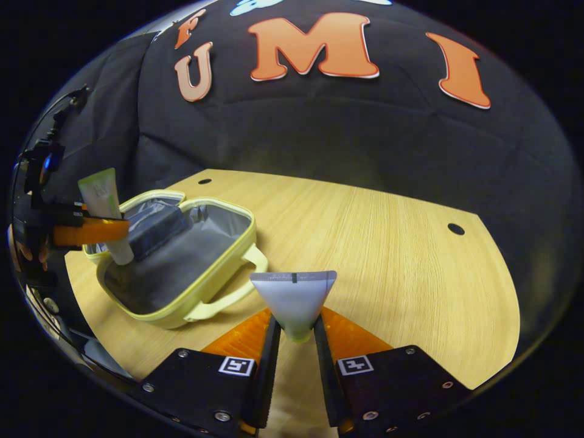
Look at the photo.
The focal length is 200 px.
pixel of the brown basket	Not in the image
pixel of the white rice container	No white rice container in view
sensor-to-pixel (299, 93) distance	0.441 metres
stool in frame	False
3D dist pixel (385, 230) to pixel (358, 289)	0.189 metres
